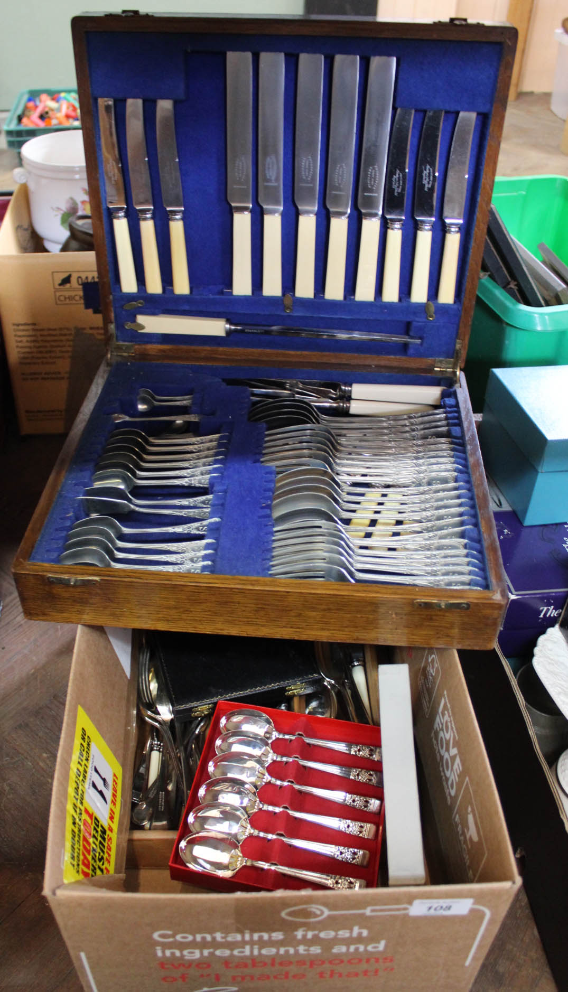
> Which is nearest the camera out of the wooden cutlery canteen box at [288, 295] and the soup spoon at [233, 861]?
The soup spoon is nearer.
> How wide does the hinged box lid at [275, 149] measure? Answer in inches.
Approximately 15.1 inches.
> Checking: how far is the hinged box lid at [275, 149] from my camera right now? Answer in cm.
Its depth is about 98.3 centimetres.
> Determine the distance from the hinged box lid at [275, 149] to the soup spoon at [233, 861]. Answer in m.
Best guess: 0.644 metres.
